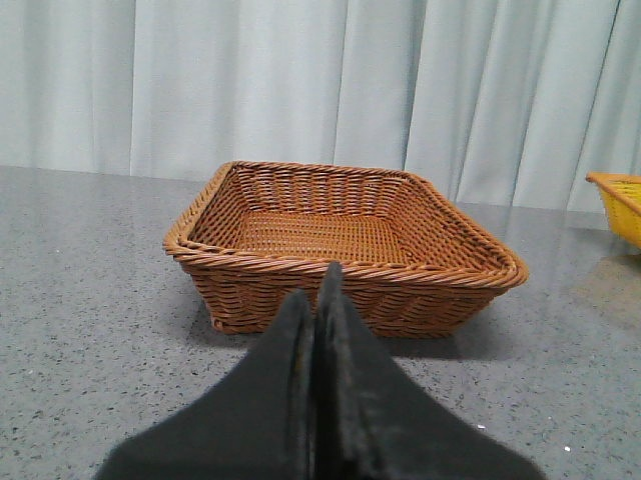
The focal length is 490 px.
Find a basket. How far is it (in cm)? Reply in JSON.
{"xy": [261, 234], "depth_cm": 52.1}
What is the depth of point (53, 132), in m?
0.756
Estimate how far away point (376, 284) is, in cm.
30.3
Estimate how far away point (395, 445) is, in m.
0.061
